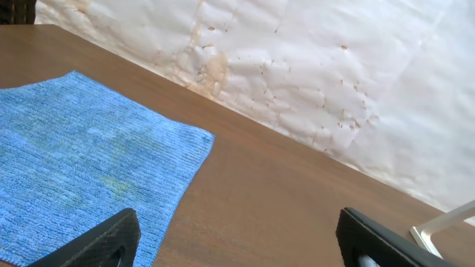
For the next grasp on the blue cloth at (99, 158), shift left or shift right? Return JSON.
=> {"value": "left"}
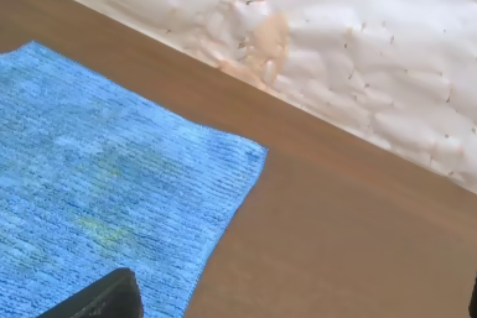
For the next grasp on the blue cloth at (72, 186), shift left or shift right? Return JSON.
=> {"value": "left"}
